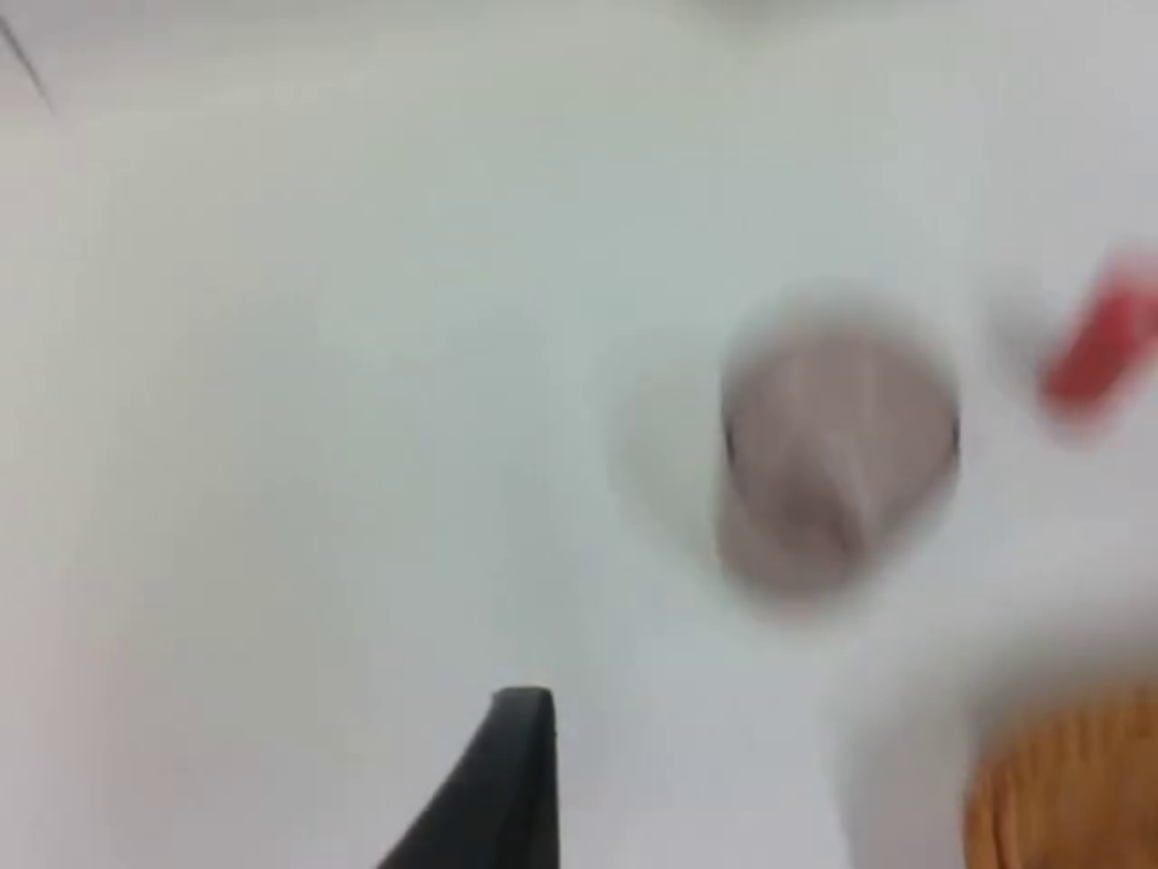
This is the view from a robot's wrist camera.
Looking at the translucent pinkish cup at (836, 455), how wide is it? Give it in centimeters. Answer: 6.8 cm
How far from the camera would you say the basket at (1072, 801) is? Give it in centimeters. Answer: 35.3 cm
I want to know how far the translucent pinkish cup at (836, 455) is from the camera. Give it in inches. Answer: 14.1 in
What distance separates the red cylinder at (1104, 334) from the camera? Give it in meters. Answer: 0.398 m
